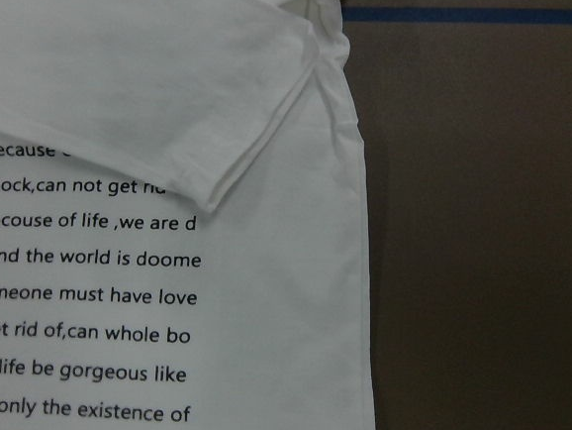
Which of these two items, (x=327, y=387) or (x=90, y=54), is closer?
(x=327, y=387)

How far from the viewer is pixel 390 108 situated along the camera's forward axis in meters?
0.284

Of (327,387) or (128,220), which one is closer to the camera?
(327,387)

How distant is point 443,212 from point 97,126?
220 mm

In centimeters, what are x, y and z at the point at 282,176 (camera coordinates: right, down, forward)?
(-0.2, -2.3, 28.0)

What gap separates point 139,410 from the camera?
0.877 feet

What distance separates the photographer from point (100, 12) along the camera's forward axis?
11.82 inches

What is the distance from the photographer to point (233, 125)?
284 millimetres

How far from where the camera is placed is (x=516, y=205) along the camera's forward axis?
0.888 ft

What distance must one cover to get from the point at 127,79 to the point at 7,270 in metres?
0.139

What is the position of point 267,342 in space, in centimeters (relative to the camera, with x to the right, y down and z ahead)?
(-1.1, 7.4, 26.8)

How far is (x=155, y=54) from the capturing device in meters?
0.295

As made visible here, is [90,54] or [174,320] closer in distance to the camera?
[174,320]

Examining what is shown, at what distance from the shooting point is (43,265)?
282mm

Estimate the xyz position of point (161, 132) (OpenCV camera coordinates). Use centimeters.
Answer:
(-7.7, -5.1, 28.5)

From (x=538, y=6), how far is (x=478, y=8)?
0.038m

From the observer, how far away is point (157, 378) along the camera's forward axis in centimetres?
26.9

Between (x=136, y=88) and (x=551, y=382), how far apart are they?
304mm

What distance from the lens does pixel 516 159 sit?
275mm

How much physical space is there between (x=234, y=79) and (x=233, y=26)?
0.036 m
